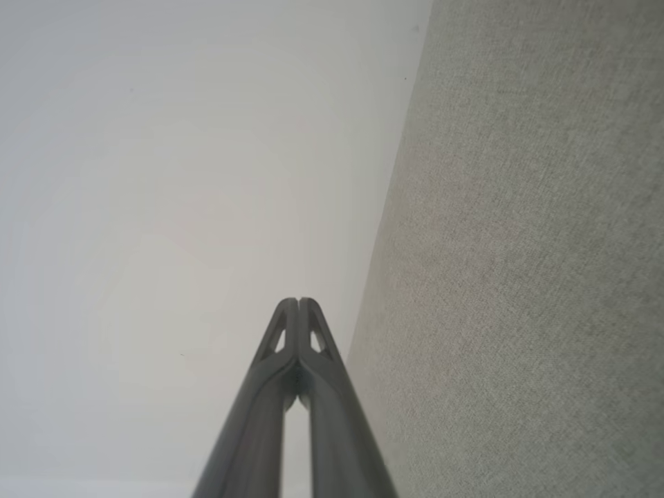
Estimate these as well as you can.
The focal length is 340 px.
By my estimate, the spot at (579, 19) is 15.3cm from the camera.
By my estimate, the spot at (601, 381) is 13.9cm from the camera.
By my estimate, the spot at (124, 405) is 63.6cm from the camera.
By my estimate, the spot at (177, 103) is 45.6cm from the camera.
By my estimate, the spot at (419, 356) is 27.2cm from the camera.
By my estimate, the spot at (150, 427) is 67.2cm from the camera.
By my estimate, the spot at (89, 149) is 44.7cm from the camera.
